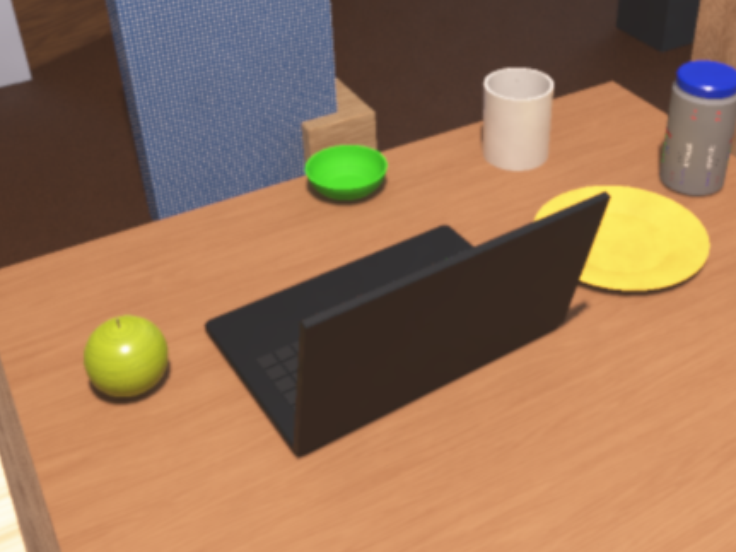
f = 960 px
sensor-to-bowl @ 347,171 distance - 122.5 cm
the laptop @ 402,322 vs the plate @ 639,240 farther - the plate
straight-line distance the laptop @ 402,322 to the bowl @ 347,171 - 46.6 cm
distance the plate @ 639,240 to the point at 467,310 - 34.2 cm
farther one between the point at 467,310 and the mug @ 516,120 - the mug @ 516,120
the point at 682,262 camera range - 104.3 cm
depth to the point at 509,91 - 124.3 cm
